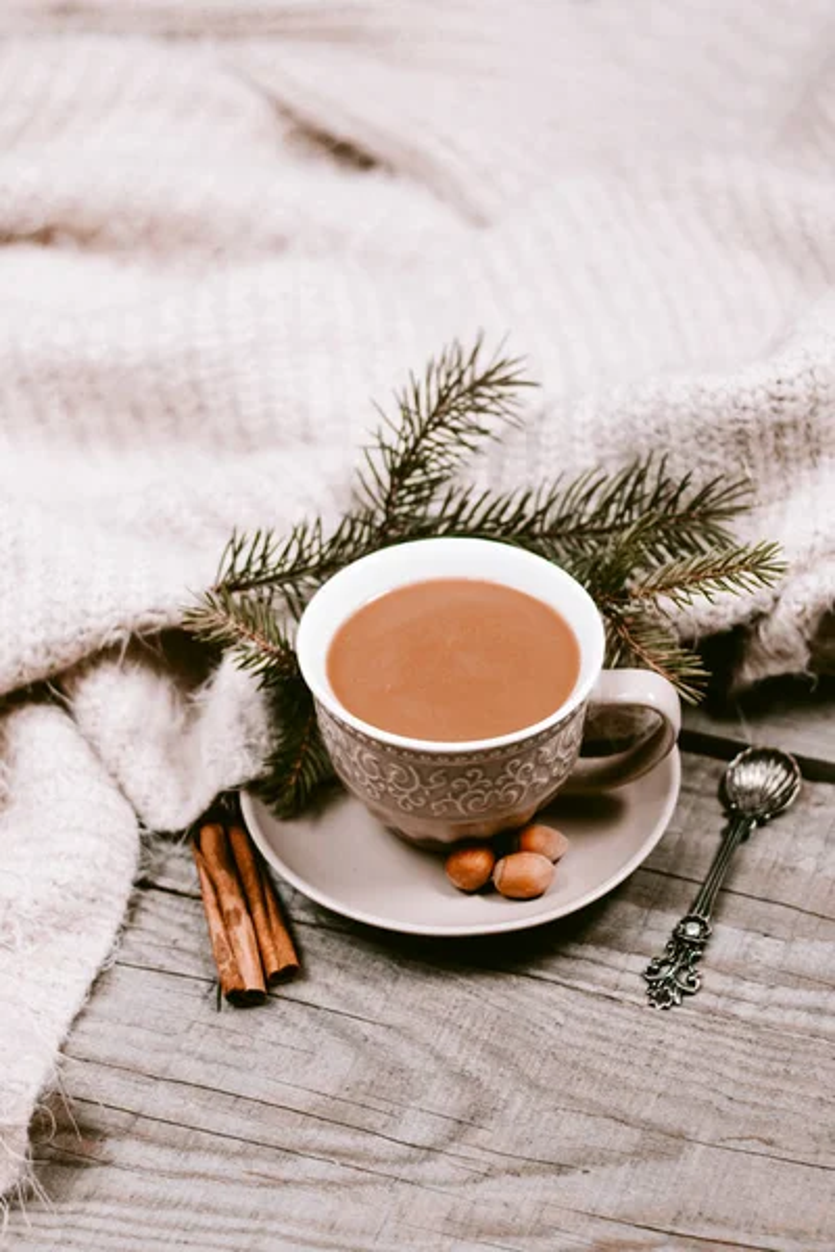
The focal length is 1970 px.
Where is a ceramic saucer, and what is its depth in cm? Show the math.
Location: (422, 881)
Endpoints: (280, 873), (660, 835)
Size in pixels = √((660 - 280)² + (873 - 835)²) = 382 px
True size ≈ 12.8 cm
Distance from the camera = focal length · true size / size in pixels = 1970 · 12.8 / 382 = 66.0 cm
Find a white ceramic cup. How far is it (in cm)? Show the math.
Location: (476, 764)
Endpoints: (297, 647), (664, 756)
Size in pixels = √((664 - 297)² + (756 - 647)²) = 383 px
True size ≈ 12.4 cm
Distance from the camera = focal length · true size / size in pixels = 1970 · 12.4 / 383 = 63.8 cm
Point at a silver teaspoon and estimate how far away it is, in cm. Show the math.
Location: (746, 812)
Endpoints: (656, 1006), (775, 750)
Size in pixels = √((775 - 656)² + (1006 - 750)²) = 282 px
True size ≈ 10.0 cm
Distance from the camera = focal length · true size / size in pixels = 1970 · 10.0 / 282 = 69.9 cm
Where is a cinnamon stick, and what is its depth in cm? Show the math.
Location: (232, 906)
Endpoints: (207, 823), (259, 998)
Size in pixels = √((259 - 207)² + (998 - 823)²) = 183 px
True size ≈ 6.2 cm
Distance from the camera = focal length · true size / size in pixels = 1970 · 6.2 / 183 = 66.7 cm
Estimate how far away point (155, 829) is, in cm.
69.6
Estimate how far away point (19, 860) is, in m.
0.67
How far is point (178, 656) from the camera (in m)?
0.74
